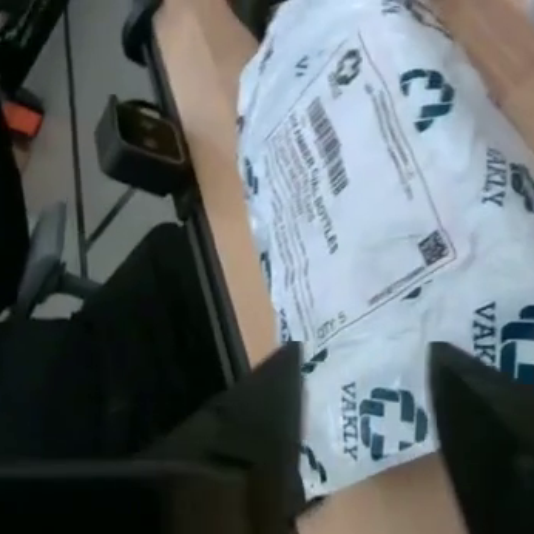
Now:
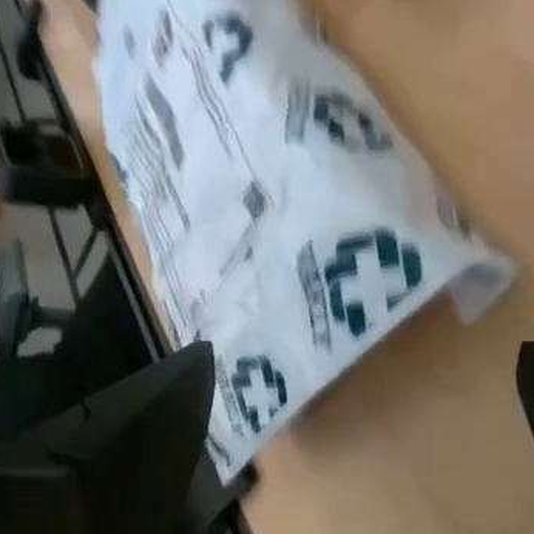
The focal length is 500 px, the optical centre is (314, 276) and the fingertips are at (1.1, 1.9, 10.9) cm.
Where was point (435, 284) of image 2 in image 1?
out of view
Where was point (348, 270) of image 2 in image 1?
[528, 335]
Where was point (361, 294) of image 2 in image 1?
out of view
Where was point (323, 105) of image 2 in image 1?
[517, 176]
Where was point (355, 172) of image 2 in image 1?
out of view
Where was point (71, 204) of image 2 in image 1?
[162, 191]
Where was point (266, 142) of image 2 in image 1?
[459, 198]
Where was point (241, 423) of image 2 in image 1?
[358, 447]
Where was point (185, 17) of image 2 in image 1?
[380, 62]
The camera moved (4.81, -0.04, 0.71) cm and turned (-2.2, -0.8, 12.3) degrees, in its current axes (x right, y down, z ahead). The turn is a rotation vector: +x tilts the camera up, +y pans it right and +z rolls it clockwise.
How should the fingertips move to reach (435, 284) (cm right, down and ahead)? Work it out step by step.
In image 1: out of view, so can't triangulate
Depth by eye ≈ 10.4 cm
Right of the camera = (x - centre x) × depth / focal length = (435 - 314) × 10.4 / 500 = 2.5 cm
Down from the camera = (y - centre y) × depth / focal length = (284 - 276) × 10.4 / 500 = 0.2 cm
Offset = (right, down, depth) - fingertips = (2.5, 0.2, 10.4) - (1.1, 1.9, 10.9) = (1.4, -1.7, -0.5) cm
Between the fingers? maybe
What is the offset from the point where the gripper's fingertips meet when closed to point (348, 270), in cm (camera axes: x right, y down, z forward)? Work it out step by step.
In image 1: (528, 335)
Lens distortion: small
Without the rotation = (528, 335) rotated by (2.2, 0.8, -12.3) degrees = (541, 268)
Shift in x = 541 - 348 = 193 px
Pixels from centre = 541 - 314 = 227 px
Depth = (focal length × move right - pixels from centre × move ahead) / shift = (500 × 4.81 - 227 × 0.71) / 193 = (2405 - 161.17) / 193 = 2243.83 / 193 = 11.6 cm
Right of the camera = (x - centre x) × depth / focal length = (348 - 314) × 11.6 / 500 = 0.8 cm
Down from the camera = (y - centre y) × depth / focal length = (270 - 276) × 11.6 / 500 = -0.1 cm
Offset = (right, down, depth) - fingertips = (0.8, -0.1, 11.6) - (1.1, 1.9, 10.9) = (-0.3, -2.0, 0.7) cm
Between the fingers? maybe
